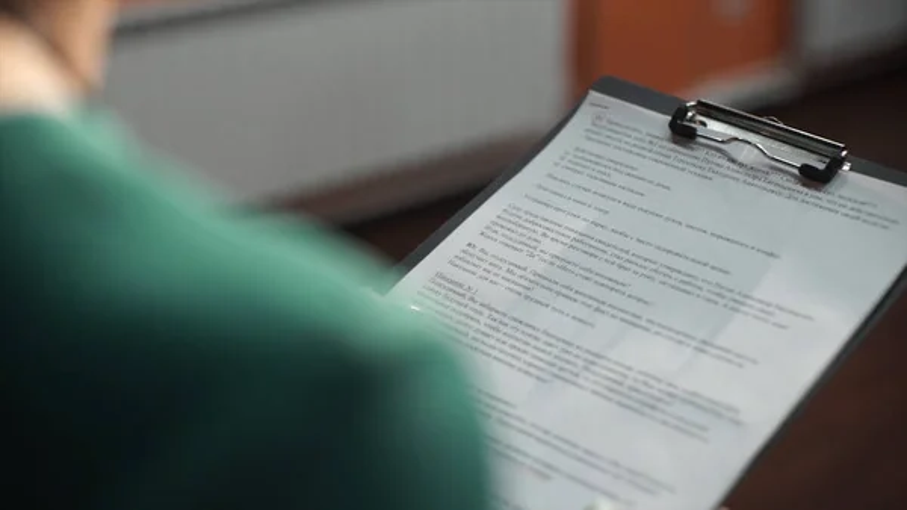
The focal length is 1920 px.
How long would a straight line from the spot at (823, 261) to the metal clip on clipboard at (767, 129) be? (in m)
About 0.116 m, straight-line.

Using depth, how far is the spot at (554, 424) from the spot at (682, 206)? (in m)
Roughly 0.179 m in a straight line.

At what distance from the camera does the metal clip on clipboard appear? (in m)
Estimated at 1.191 m.

I'm trying to tell which is farther from the camera, the spot at (823, 261) or the spot at (100, 215).
The more distant is the spot at (823, 261).

